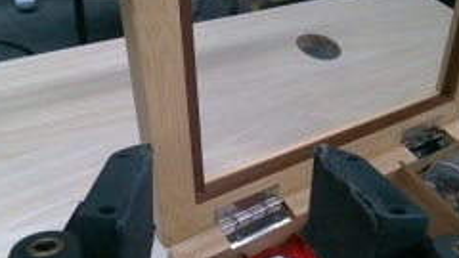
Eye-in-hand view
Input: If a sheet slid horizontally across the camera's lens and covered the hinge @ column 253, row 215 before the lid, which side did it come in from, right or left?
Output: left
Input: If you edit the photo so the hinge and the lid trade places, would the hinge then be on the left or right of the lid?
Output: right
